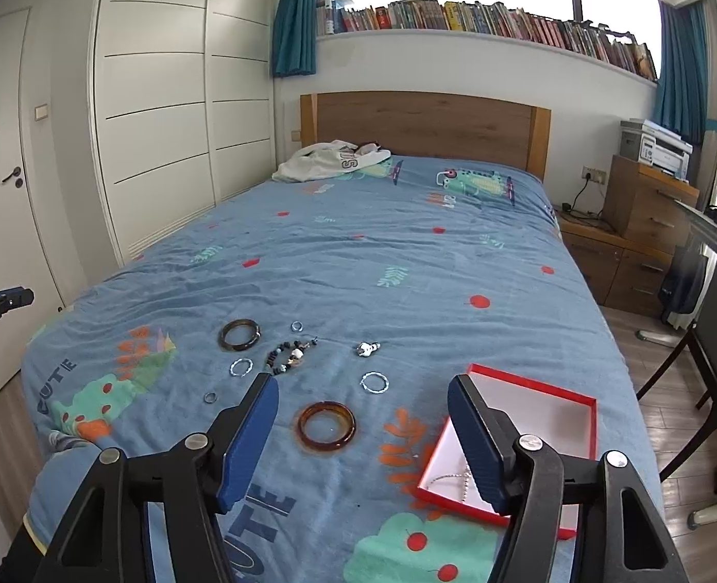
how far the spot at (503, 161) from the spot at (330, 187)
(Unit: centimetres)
102.5 cm

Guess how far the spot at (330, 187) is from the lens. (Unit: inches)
The depth is 54.1 in.

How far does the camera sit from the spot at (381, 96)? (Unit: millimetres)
I'd say 1662 mm.

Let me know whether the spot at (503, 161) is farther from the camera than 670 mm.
yes

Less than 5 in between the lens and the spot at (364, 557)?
no

